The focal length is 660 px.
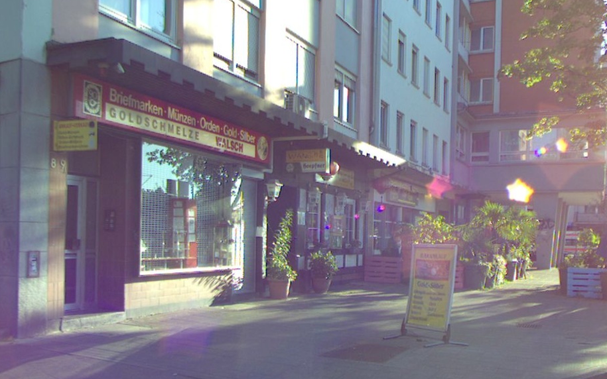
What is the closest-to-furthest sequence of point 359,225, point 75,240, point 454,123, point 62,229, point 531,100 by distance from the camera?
point 62,229, point 75,240, point 359,225, point 454,123, point 531,100

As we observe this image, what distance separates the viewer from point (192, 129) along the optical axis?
12.0 m

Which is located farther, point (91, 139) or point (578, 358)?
point (91, 139)

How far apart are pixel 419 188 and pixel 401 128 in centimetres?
235

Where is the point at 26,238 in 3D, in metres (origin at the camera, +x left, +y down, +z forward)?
(3.72, 0.63, 8.59)

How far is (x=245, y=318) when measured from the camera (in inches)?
434

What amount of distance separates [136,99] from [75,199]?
1.81 metres

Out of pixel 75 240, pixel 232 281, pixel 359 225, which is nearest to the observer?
pixel 75 240

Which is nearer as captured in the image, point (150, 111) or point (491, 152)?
point (150, 111)

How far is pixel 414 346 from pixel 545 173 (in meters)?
29.5

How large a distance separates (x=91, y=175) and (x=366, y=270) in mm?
12255

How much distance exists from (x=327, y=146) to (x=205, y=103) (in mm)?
5363

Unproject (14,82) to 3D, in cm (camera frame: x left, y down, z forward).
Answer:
(387, -138, 870)

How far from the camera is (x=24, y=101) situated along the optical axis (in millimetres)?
8638

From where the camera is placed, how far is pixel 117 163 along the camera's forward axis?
10638 millimetres

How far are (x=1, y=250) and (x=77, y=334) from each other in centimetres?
150

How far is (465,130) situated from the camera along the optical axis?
3750cm

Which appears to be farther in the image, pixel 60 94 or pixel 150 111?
pixel 150 111

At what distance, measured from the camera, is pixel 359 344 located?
355 inches

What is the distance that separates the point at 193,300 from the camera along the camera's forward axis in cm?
1221

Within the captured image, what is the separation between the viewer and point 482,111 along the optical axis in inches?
1494

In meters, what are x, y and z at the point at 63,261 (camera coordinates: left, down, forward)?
(3.78, 1.08, 10.09)

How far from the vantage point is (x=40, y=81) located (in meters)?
8.88
